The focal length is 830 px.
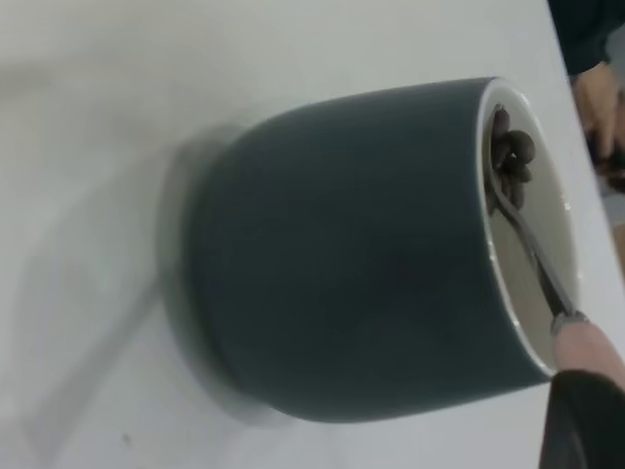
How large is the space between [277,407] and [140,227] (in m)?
0.065

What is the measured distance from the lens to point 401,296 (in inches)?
7.60

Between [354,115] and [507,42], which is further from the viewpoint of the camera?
[507,42]

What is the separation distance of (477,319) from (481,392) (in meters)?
0.027

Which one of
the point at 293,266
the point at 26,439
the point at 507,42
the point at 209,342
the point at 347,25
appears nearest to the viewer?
the point at 26,439

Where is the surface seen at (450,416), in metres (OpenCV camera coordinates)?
(0.061, 0.081, 0.368)

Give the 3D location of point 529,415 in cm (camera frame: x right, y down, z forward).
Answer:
(12.0, 10.0, 45.8)

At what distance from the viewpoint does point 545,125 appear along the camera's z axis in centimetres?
62.3

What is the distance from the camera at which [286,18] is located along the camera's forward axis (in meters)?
0.311

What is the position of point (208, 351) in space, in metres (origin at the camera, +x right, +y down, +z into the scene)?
(-0.029, 0.033, 0.233)

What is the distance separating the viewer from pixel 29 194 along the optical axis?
19.2cm

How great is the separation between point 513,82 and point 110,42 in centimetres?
39.6

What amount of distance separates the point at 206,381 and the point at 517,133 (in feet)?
0.355

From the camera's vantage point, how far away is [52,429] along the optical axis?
0.608ft

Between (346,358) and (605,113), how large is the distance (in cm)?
91.2

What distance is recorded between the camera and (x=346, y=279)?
0.198 m

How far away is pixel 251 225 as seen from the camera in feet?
0.692

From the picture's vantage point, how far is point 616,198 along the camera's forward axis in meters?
1.494

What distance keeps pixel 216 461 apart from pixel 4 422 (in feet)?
0.229

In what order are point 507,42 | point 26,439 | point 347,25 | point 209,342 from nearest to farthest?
point 26,439
point 209,342
point 347,25
point 507,42

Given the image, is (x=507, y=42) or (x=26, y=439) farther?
(x=507, y=42)

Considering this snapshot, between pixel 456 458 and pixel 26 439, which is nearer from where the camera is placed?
pixel 26 439

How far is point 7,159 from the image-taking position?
18.9cm
